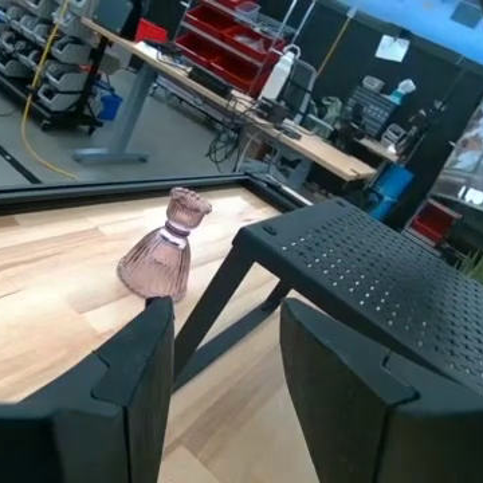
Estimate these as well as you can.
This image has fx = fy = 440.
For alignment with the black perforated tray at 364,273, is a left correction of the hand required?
nope
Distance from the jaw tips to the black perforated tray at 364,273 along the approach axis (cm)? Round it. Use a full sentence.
Looking down the gripper's axis, the fingertips are behind the black perforated tray at 364,273 by 14 centimeters.
